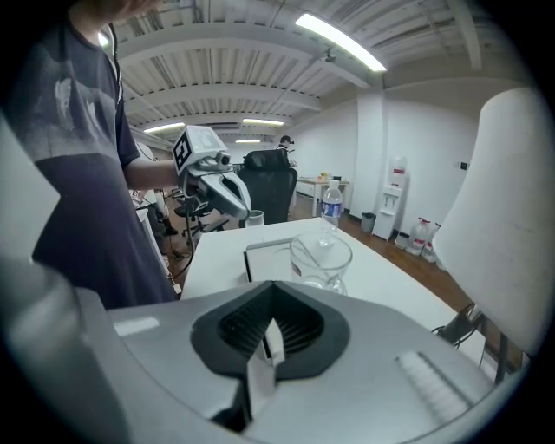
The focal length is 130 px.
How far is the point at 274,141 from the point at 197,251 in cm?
582.3

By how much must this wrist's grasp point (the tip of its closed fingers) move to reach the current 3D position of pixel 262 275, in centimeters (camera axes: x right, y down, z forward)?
(-1.9, 5.8, 13.8)

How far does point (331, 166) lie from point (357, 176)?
0.916m

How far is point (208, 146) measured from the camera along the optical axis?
7.86 inches

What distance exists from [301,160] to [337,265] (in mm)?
4489

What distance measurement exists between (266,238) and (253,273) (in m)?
0.263

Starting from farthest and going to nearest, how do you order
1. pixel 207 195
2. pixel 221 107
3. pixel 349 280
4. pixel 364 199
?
pixel 221 107 > pixel 364 199 > pixel 349 280 > pixel 207 195

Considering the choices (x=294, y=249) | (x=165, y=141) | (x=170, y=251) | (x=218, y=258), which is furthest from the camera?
(x=165, y=141)

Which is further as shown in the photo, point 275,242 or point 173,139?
point 173,139

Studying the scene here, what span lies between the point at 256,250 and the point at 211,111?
495.0cm

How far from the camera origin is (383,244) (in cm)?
167.3

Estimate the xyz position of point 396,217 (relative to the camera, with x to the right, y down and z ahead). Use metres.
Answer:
(1.998, -0.024, 1.712)

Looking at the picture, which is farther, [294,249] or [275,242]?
[275,242]

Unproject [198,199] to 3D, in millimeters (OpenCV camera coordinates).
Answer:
(-154, -37, 237)

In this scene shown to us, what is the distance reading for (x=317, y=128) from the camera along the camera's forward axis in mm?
3171

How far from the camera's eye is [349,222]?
8.082 feet

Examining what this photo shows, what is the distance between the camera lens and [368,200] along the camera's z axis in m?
2.179

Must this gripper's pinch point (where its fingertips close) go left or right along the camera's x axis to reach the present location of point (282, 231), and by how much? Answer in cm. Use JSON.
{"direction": "right", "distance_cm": 3.5}

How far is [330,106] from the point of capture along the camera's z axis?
8.406 ft

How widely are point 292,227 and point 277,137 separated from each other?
18.526 feet

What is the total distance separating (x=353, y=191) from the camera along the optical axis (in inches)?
103.70

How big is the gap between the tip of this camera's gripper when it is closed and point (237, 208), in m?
0.137

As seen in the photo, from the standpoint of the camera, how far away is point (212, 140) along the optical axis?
211mm

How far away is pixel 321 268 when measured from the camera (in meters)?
0.131

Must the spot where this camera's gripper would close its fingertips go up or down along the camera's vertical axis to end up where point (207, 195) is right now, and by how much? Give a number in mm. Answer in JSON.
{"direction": "up", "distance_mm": 93}

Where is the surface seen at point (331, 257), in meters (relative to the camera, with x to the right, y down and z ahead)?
(0.085, 0.059, 0.185)

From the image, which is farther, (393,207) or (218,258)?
(393,207)
